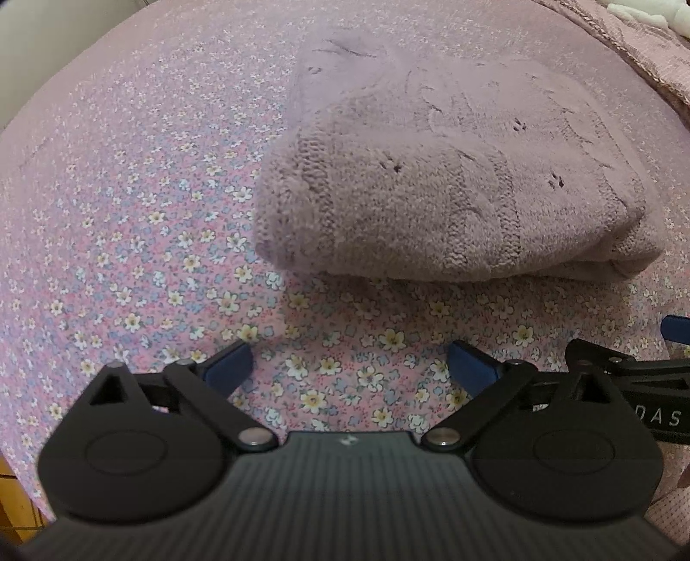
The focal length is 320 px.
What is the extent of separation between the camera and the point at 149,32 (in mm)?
391

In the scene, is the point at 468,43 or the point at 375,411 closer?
the point at 375,411

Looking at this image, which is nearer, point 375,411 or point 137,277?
point 375,411

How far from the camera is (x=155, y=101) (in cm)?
23.2

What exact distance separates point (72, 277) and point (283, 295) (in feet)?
0.466

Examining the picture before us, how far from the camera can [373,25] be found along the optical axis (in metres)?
0.300

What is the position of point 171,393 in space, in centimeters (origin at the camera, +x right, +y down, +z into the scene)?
(-5.1, 3.6, 7.8)

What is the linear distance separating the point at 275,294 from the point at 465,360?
3.28 inches

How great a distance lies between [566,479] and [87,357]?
193mm

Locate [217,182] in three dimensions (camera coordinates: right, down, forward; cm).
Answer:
(-7.6, -5.1, 17.1)

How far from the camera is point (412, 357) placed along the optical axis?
127 millimetres

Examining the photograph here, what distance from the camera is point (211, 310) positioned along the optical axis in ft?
0.441

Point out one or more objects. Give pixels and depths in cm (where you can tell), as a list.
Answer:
- pink flowered bedspread [142,241]: 15.3 cm
- folded mauve knitted sweater [453,190]
- white plush toy [647,13]

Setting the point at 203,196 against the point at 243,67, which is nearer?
the point at 203,196

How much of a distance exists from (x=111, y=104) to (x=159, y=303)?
28.3cm

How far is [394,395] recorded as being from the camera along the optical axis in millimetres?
120

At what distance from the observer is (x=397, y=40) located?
27.5cm

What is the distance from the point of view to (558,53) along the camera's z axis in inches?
12.01
